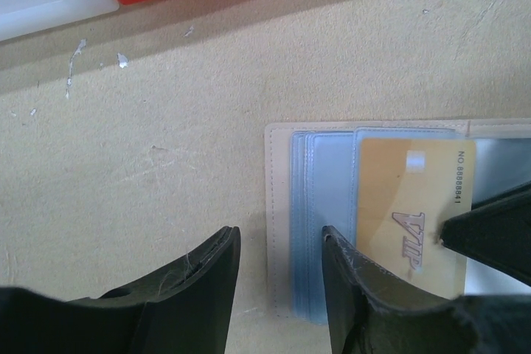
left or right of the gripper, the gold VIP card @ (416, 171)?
Right
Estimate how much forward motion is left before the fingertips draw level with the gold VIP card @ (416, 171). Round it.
1 inch
